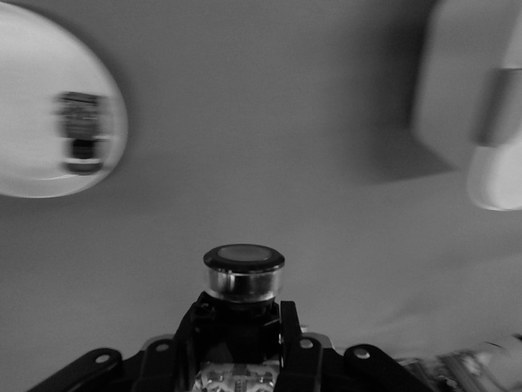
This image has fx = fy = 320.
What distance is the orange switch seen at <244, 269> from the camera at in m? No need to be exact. 0.13 metres
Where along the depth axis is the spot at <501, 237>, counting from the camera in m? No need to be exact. 0.60 metres
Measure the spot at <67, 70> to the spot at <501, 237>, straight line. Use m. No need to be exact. 0.74 metres
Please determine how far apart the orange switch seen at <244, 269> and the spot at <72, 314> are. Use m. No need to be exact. 0.45 metres
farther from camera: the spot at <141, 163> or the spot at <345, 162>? The spot at <345, 162>
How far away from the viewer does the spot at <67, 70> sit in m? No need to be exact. 0.30 metres
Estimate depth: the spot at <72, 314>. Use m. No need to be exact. 0.46 metres
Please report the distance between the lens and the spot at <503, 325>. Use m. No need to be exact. 0.80 metres
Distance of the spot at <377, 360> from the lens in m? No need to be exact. 0.10 metres
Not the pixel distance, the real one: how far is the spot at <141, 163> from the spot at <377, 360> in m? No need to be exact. 0.33 metres
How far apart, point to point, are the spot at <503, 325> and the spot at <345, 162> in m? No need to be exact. 0.72 metres
